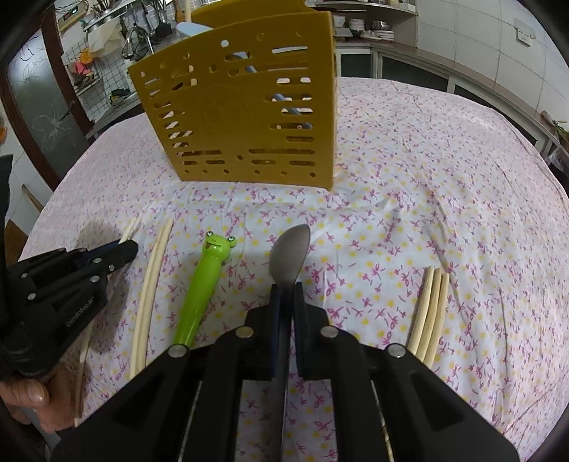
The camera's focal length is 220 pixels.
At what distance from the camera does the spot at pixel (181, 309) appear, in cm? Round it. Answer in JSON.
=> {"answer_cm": 13}
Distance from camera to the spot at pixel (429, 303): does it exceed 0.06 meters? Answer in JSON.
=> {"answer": true}
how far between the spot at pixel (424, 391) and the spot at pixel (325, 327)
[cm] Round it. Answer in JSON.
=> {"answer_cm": 5}
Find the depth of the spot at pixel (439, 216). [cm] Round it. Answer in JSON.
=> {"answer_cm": 14}
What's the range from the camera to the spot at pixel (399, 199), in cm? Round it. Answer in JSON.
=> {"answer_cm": 15}
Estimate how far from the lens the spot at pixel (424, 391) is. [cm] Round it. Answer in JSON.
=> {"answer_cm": 5}
